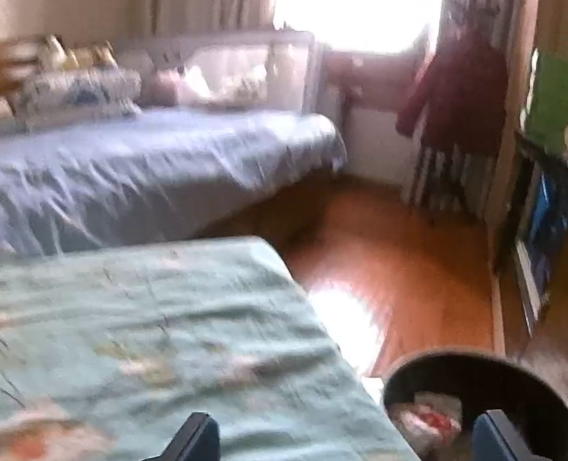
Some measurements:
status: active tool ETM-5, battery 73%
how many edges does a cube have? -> twelve
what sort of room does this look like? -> a bedroom
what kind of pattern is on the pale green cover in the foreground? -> a floral pattern
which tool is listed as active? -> the active tool is ETM-5.
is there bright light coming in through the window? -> yes, it is
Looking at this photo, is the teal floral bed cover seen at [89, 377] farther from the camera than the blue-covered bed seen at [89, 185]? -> nope
